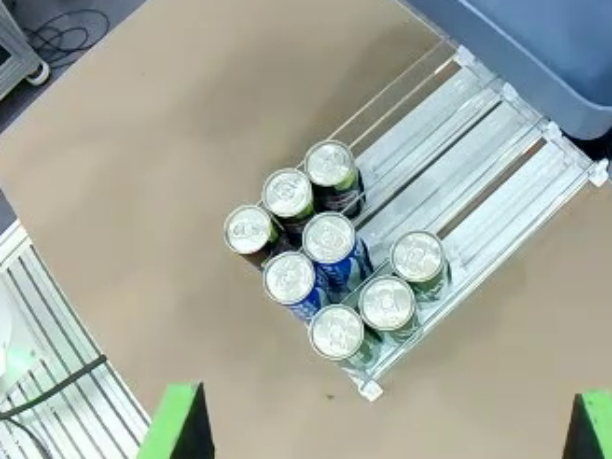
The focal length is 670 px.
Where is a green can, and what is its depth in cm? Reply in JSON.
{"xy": [385, 301], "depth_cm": 61.3}
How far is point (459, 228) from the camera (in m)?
0.77
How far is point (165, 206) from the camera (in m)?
0.84
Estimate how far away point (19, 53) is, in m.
1.82
